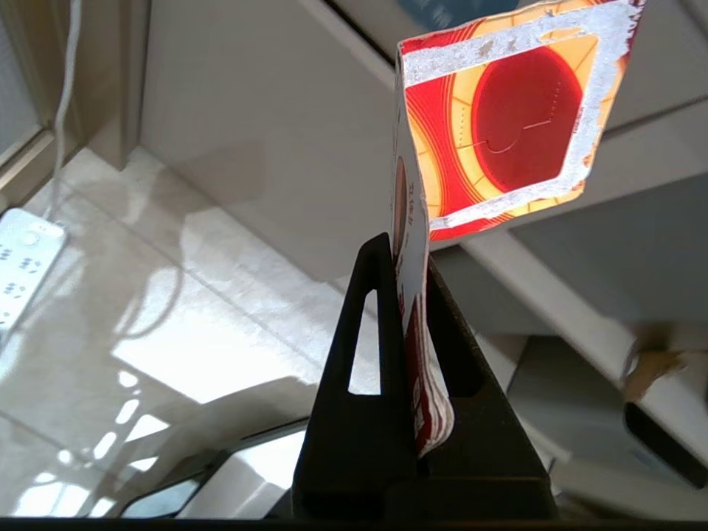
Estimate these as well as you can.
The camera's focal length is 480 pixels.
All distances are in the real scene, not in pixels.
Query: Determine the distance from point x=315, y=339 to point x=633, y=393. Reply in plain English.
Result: They're about 0.541 m apart.
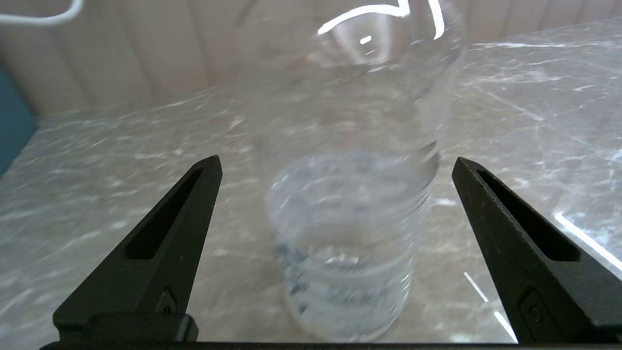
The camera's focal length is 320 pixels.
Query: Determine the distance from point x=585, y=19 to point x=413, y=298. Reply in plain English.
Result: They're about 0.694 m apart.
